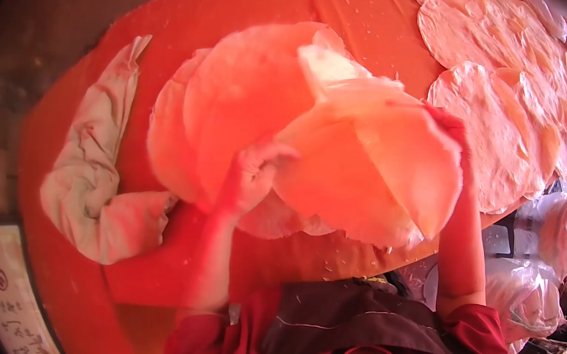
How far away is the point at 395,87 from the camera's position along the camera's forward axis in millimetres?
251

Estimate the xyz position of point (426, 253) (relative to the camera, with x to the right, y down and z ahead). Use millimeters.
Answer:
(279, 155, 370)

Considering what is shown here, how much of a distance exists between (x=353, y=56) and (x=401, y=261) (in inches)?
17.02

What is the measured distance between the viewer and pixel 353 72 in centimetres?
38.4

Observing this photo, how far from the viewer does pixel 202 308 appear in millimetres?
261

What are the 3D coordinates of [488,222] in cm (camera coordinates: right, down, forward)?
(45.3, 10.8, 35.0)

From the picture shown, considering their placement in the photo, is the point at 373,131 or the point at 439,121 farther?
the point at 373,131

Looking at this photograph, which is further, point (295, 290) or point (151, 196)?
point (151, 196)

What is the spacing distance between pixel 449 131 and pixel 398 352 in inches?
10.02

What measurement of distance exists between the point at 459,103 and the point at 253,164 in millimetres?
477

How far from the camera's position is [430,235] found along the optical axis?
0.228 m

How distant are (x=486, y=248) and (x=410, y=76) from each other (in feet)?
4.310

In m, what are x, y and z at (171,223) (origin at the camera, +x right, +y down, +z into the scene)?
(-0.219, 0.090, 0.401)

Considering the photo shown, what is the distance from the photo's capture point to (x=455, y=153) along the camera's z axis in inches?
8.05

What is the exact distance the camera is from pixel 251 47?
44.7cm

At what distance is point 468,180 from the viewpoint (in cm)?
21.0

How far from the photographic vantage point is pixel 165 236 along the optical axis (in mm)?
405

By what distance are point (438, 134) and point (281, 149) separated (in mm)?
184

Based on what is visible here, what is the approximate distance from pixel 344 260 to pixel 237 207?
9.17 inches

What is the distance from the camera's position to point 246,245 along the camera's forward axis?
16.07 inches

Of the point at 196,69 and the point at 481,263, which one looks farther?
the point at 196,69
